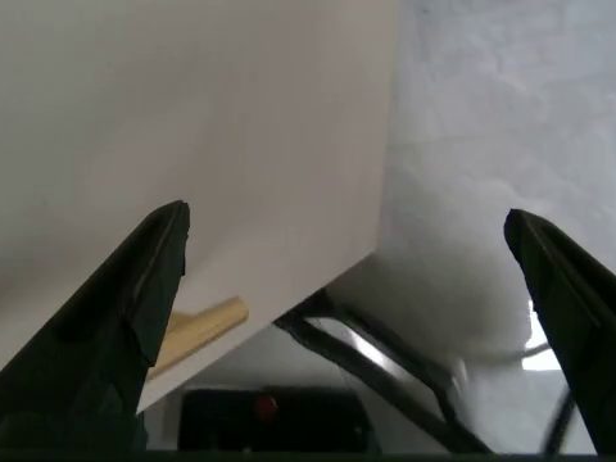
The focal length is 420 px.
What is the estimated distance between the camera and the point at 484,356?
700 millimetres

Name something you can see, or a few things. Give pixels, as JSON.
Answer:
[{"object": "door", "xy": [167, 153]}]

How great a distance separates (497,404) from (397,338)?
196 mm

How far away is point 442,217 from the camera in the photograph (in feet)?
2.246

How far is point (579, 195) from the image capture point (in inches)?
24.31

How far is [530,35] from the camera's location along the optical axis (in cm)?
60.2

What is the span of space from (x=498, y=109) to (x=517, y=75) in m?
0.055

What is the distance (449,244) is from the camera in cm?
68.8

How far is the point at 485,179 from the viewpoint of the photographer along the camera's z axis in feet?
2.147

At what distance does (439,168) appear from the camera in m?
0.673

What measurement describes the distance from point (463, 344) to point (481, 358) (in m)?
0.037

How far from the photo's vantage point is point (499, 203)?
0.654m

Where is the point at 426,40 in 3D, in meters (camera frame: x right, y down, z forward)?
(0.185, -0.297, 0.648)

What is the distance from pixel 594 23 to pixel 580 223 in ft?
0.932

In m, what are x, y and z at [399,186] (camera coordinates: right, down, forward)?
(0.152, -0.074, 0.698)
